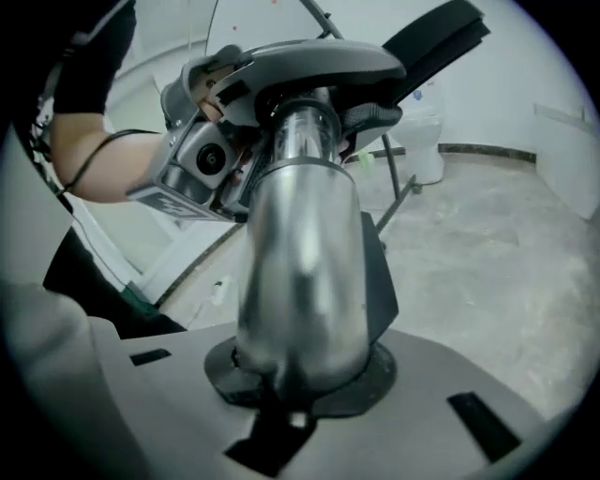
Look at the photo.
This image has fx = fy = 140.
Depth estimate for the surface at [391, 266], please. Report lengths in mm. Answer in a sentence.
The camera is separated from the surface at [391, 266] by 459 millimetres.
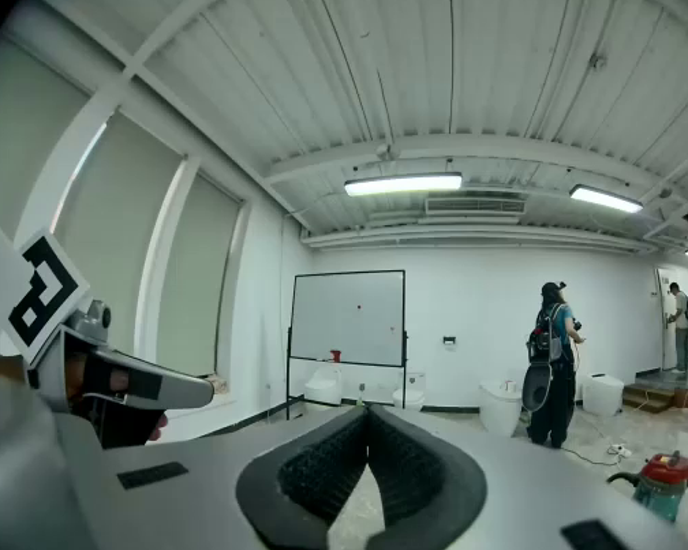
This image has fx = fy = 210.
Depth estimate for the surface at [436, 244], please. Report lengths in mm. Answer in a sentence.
The camera is separated from the surface at [436, 244] by 3026 millimetres.
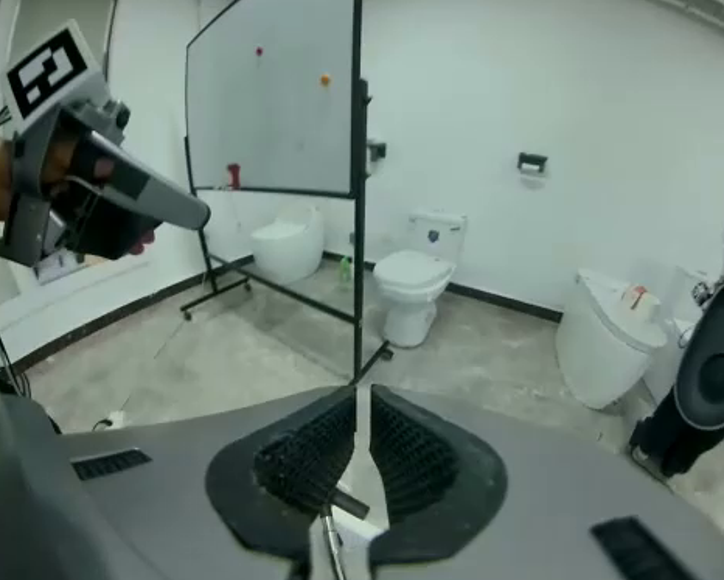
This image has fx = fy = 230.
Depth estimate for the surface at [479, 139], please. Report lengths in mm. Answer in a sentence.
The camera is separated from the surface at [479, 139] by 1301 millimetres.
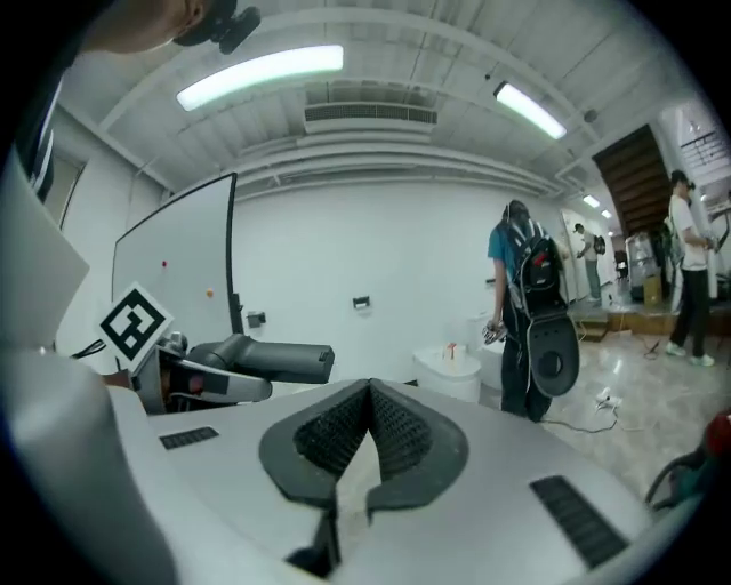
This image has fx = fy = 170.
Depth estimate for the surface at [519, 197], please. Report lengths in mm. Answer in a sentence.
The camera is separated from the surface at [519, 197] by 2296 millimetres.
